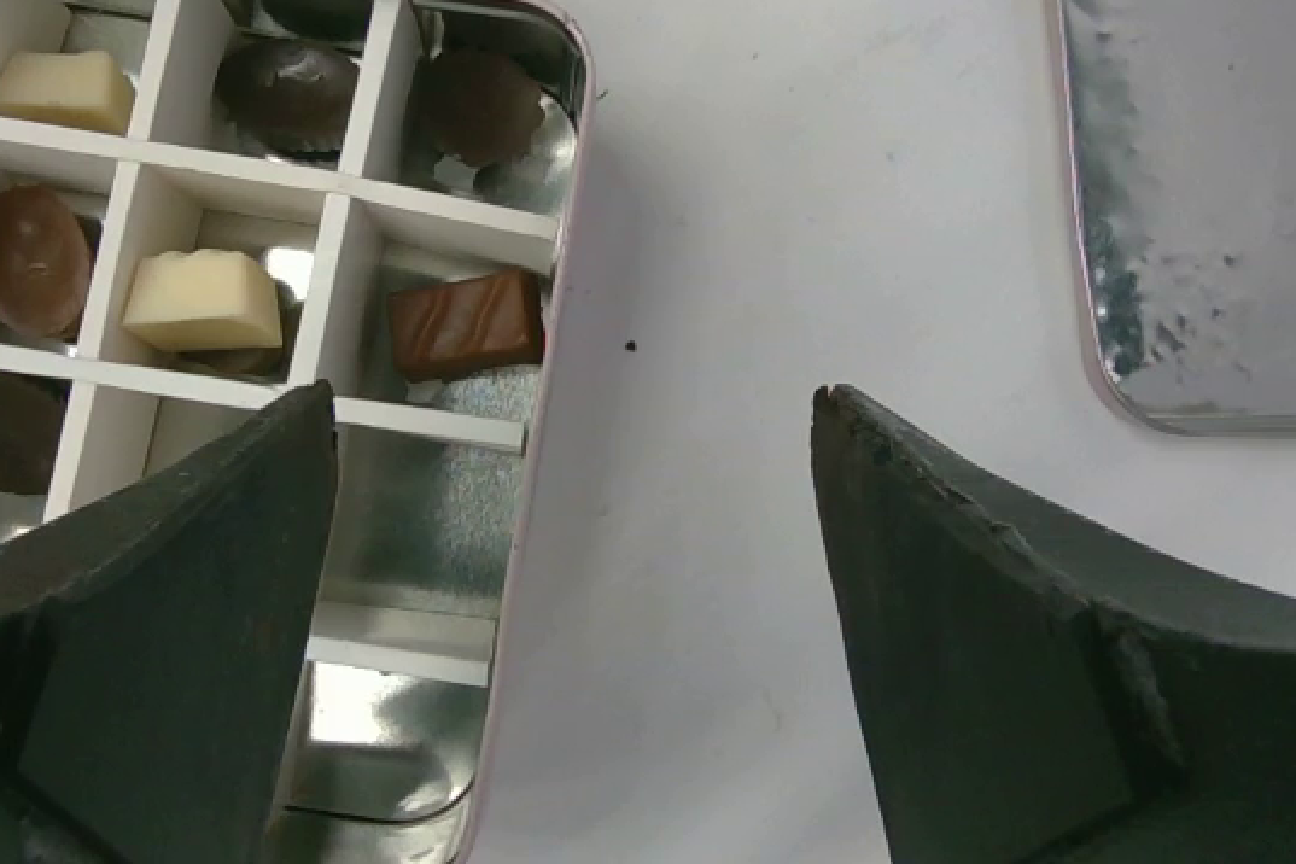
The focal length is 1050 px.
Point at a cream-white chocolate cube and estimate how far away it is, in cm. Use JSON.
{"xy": [206, 298], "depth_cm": 21.4}
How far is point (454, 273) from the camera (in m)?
0.257
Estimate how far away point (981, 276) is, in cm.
27.1
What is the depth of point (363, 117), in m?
0.216
